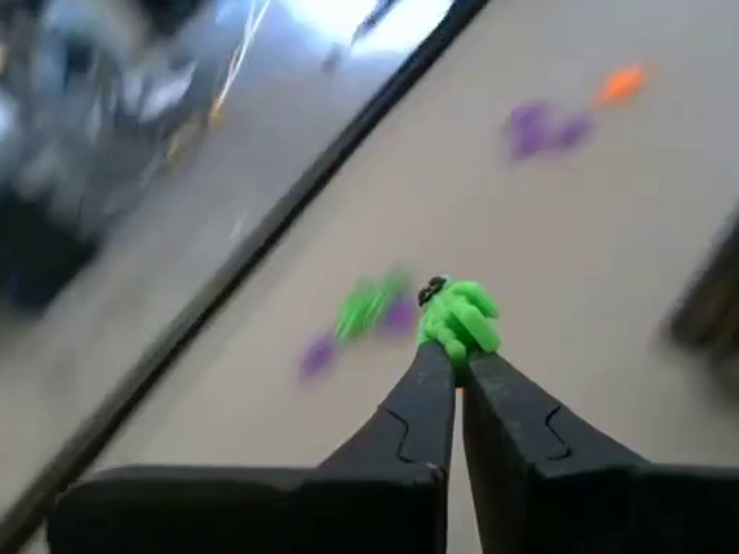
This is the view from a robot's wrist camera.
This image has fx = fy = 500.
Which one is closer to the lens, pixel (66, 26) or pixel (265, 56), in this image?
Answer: Pixel (66, 26).
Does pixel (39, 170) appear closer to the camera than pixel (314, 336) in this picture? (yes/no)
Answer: No.
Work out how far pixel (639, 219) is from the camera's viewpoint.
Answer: 27cm.
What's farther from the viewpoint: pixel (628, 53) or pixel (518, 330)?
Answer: Pixel (628, 53).
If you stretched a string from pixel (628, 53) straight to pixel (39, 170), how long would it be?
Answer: 295cm.
